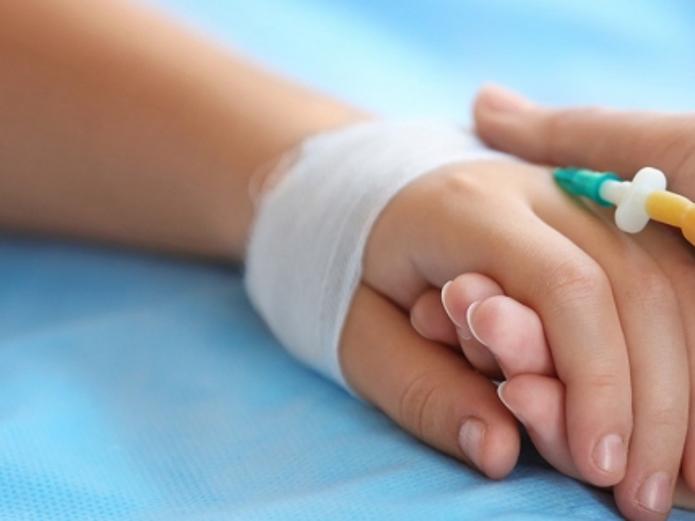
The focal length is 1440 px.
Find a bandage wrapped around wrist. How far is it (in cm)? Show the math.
Location: (335, 226)
Endpoints: (270, 327), (406, 122)
Size in pixels = √((406 − 270)² + (327 − 122)²) = 246 px
Physical size ≈ 5.5 cm
Distance = focal length × physical size / size in pixels = 1440 × 5.5 / 246 = 32.2 cm
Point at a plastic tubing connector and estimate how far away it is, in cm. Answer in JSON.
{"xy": [689, 219], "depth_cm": 27.6}
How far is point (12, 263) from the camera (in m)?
0.38
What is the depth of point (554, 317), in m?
0.27
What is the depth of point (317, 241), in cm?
32.0
